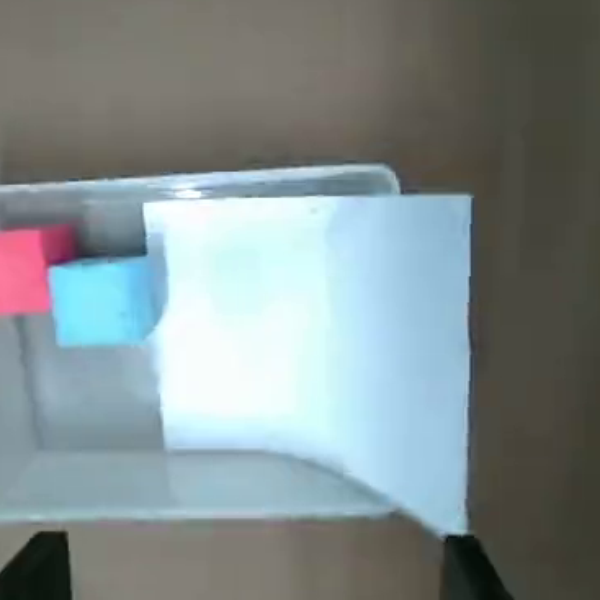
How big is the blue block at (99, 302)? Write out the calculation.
Actual size ≈ 7.1 cm
Edges: (52, 305), (152, 299)
Size in the image = √((152 - 52)² + (305 - 299)²) = 100 px
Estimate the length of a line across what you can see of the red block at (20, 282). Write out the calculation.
Actual size ≈ 6.1 cm
Edges: (16, 229), (23, 314)
Size in the image = √((23 - 16)² + (314 - 229)²) = 85 px
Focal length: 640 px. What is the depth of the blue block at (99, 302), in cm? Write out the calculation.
Depth = focal length · actual size / size in the image = 640 · 7.1 / 100 = 45.4 cm
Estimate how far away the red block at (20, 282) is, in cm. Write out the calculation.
Depth = focal length · actual size / size in the image = 640 · 6.1 / 85 = 45.9 cm
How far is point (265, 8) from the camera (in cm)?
45.8
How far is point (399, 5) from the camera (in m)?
0.453
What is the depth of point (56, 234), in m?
0.476
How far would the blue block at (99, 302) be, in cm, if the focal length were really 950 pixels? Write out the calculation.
Depth = focal length · actual size / size in the image = 950 · 7.1 / 100 = 67.5 cm
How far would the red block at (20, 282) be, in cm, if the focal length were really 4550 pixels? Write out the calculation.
Depth = focal length · actual size / size in the image = 4550 · 6.1 / 85 = 326.5 cm
